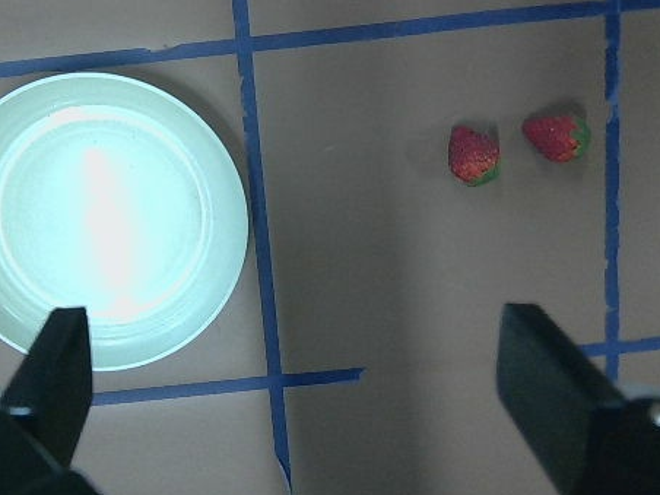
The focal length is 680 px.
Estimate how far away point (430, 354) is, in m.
0.48
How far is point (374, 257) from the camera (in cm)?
46.9
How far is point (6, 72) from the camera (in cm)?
44.5
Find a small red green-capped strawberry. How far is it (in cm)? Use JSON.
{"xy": [473, 149], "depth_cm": 43.2}
